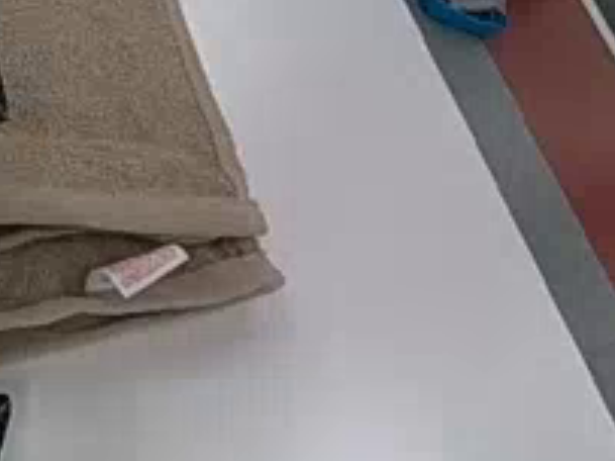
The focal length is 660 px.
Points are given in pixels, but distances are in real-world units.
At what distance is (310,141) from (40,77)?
0.426 feet

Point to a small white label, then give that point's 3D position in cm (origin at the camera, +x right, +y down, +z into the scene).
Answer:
(137,271), at (-6.1, 1.5, 23.1)

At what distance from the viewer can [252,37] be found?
338 mm

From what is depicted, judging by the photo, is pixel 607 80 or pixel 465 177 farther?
pixel 607 80

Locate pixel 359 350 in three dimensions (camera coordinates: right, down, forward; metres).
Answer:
(0.022, 0.052, 0.288)

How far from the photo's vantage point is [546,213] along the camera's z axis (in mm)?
1964

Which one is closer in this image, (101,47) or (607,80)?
(101,47)

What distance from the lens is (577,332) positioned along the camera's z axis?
5.896 feet

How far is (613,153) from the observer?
237.4 cm

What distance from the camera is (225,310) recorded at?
0.855 feet

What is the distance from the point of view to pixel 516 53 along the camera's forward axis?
228.9 cm

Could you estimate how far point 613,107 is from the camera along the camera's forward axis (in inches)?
99.88

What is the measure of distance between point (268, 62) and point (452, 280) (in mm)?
145

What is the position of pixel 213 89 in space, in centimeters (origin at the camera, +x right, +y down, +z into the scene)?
(-4.5, -6.6, 30.8)

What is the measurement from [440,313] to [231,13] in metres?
0.183

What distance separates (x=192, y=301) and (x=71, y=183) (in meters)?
0.063

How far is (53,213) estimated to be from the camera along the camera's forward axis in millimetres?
223

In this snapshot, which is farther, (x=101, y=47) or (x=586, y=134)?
(x=586, y=134)
